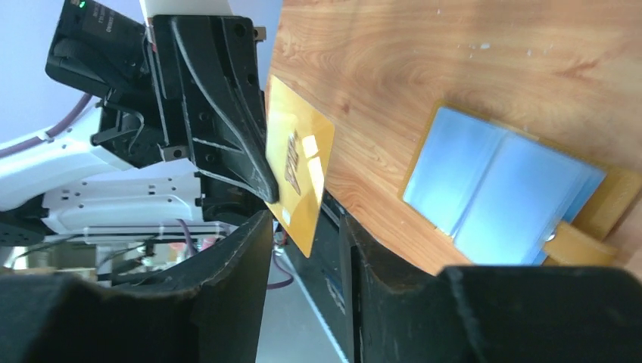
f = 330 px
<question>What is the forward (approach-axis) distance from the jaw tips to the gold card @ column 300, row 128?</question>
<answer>3.3 cm</answer>
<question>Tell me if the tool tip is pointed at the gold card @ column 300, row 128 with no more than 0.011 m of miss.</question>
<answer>no</answer>
